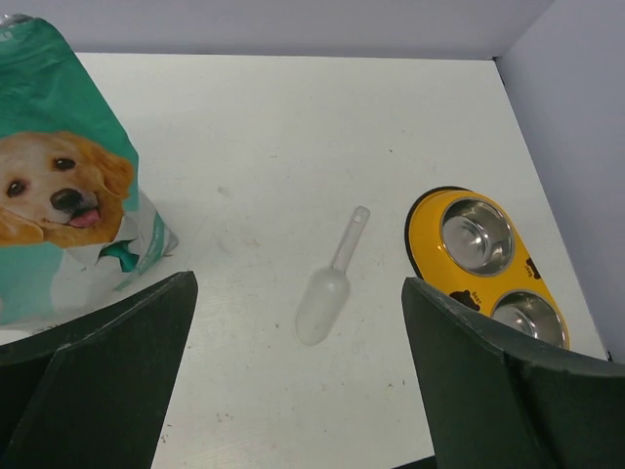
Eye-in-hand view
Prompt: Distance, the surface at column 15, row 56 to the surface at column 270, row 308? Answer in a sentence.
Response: Between the surface at column 15, row 56 and the surface at column 270, row 308, the distance is 41.5 cm.

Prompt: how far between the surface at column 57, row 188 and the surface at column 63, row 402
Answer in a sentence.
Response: A string stretched from the surface at column 57, row 188 to the surface at column 63, row 402 would measure 27.4 cm.

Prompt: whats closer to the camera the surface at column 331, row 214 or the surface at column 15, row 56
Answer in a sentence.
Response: Looking at the surface at column 331, row 214 and the surface at column 15, row 56, what sits nearer the lens is the surface at column 15, row 56.

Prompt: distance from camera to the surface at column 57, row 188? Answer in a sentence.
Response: Measured from the camera, the surface at column 57, row 188 is 29.2 cm away.

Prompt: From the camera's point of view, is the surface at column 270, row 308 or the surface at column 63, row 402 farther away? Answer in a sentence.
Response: For the surface at column 63, row 402 versus the surface at column 270, row 308, the deeper object is the surface at column 270, row 308.

